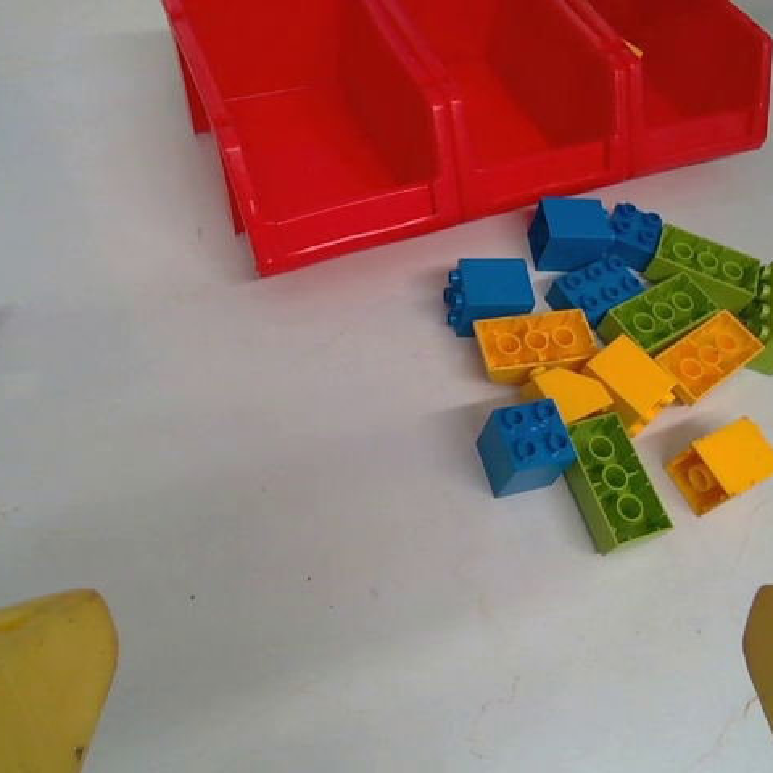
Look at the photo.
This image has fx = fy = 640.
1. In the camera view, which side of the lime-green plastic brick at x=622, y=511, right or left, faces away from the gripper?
right
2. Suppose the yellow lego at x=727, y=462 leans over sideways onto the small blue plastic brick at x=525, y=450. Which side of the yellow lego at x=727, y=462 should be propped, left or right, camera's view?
left
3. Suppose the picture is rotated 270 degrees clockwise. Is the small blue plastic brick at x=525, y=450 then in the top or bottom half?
top
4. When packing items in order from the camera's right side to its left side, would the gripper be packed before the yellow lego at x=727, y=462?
no
